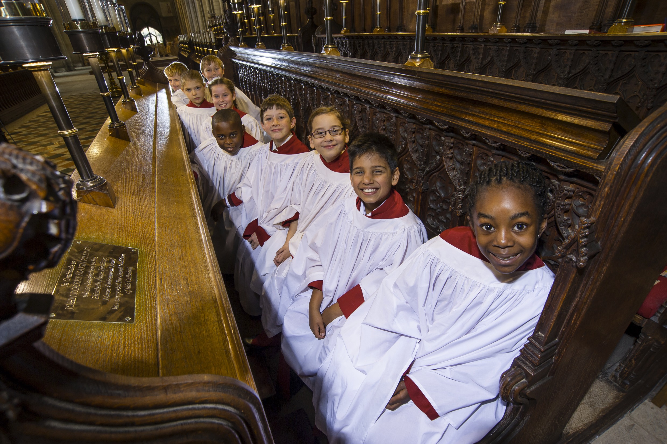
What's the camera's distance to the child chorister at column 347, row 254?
That's 116.7 cm.

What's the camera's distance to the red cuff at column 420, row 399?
That's 84.3 cm.

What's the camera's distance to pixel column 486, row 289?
That's 82.6 cm.

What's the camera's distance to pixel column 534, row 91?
That's 75.8 cm.

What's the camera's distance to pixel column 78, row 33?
That's 135.5 cm.

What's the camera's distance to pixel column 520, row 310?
That's 80.2 cm.

